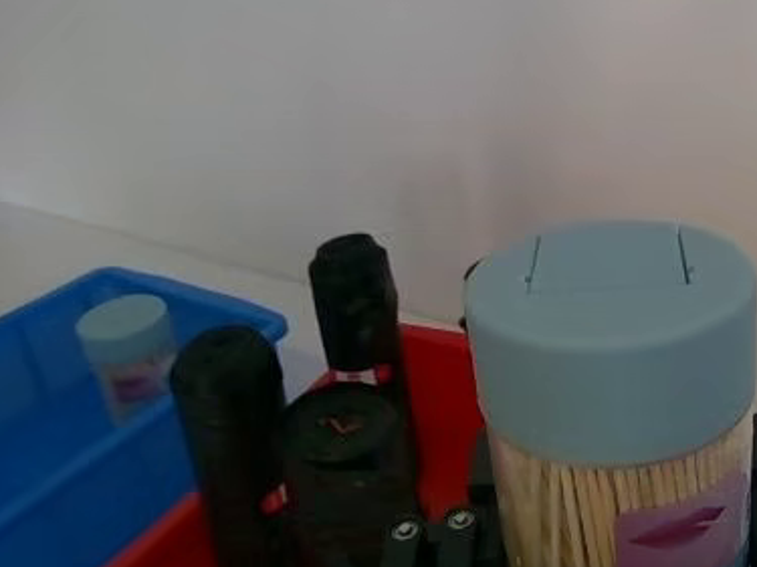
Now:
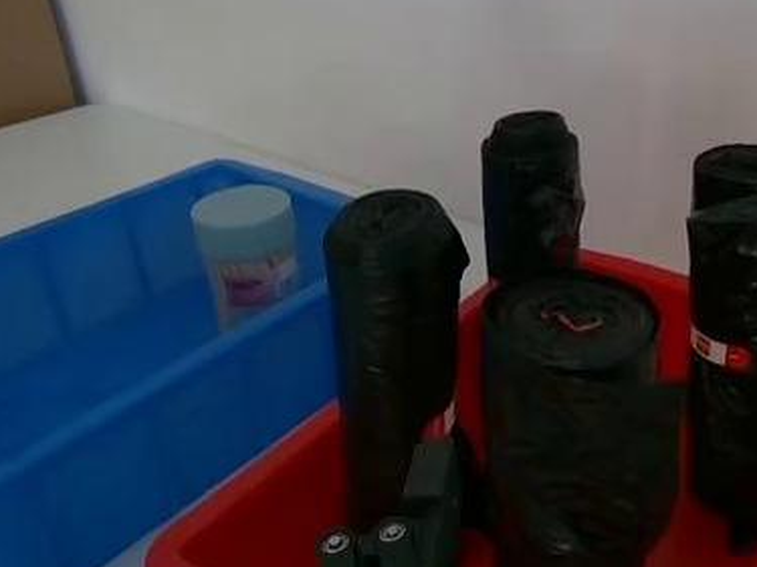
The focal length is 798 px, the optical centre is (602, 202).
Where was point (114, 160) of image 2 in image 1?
[7, 263]
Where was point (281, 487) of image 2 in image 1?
[159, 558]
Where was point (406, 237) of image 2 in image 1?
[231, 366]
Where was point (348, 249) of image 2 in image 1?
[186, 382]
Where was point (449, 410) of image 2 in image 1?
[281, 487]
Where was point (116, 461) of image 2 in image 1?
[21, 553]
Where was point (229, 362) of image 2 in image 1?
[116, 458]
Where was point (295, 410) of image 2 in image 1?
[181, 487]
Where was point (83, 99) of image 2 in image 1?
out of view
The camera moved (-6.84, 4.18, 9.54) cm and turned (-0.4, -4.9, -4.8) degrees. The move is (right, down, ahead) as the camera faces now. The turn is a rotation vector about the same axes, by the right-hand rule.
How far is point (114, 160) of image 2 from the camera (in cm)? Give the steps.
Match in image 1: (7, 263)
Lens distortion: too large to triangulate
Depth ≈ 65.8 cm
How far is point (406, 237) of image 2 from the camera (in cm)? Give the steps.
Match in image 1: (231, 366)
Lens distortion: small
Without the rotation = (231, 366) rotated by (0.4, 4.9, 4.8) degrees = (300, 327)
Shift in x = 300 - 406 = -106 px
Pixels from centre = 300 - 602 = -302 px
Depth = (focal length * move right - pixels from centre * move ahead) / shift = (798 * (-6.84) - (-302) * 9.54) / (-106) = (-5458.32 - (-2881.08)) / (-106) = -2577.24 / (-106) = 24.3 cm
